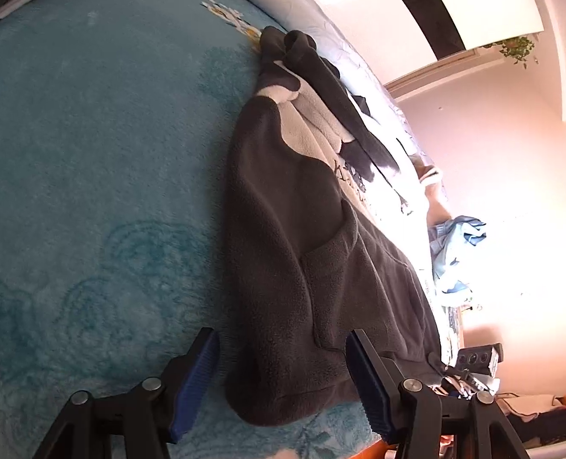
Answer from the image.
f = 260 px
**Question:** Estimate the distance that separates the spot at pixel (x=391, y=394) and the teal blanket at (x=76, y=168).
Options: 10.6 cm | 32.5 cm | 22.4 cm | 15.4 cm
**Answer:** 15.4 cm

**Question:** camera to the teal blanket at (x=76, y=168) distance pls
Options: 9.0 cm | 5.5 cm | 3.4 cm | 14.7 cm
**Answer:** 9.0 cm

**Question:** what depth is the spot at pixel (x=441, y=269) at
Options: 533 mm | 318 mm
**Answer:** 533 mm

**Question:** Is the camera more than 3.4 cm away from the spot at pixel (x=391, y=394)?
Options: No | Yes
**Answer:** Yes

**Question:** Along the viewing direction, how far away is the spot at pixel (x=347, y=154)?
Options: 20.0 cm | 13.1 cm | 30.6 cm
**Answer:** 30.6 cm

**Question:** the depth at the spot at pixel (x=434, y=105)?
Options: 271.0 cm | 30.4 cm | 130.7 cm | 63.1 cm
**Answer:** 271.0 cm

